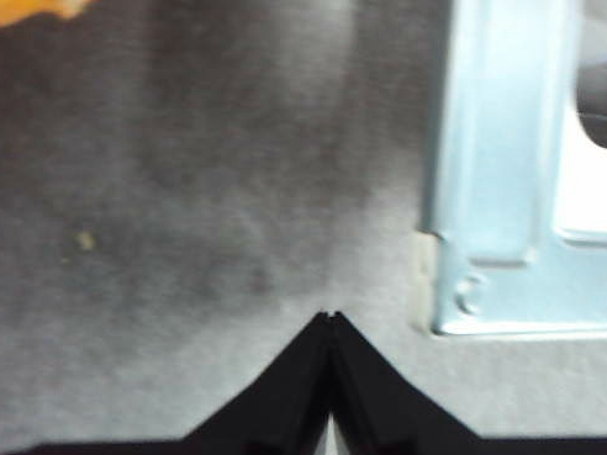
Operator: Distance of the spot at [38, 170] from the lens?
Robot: 12.0 cm
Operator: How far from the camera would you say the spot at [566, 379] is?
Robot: 19.1 cm
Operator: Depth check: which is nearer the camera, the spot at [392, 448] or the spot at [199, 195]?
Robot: The spot at [392, 448]
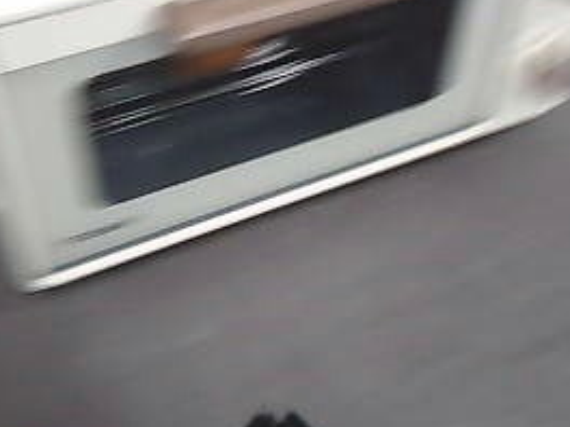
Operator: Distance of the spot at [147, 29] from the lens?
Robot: 42.8 cm
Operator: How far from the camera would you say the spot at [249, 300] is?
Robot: 55.9 cm
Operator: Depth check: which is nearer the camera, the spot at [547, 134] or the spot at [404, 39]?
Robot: The spot at [404, 39]
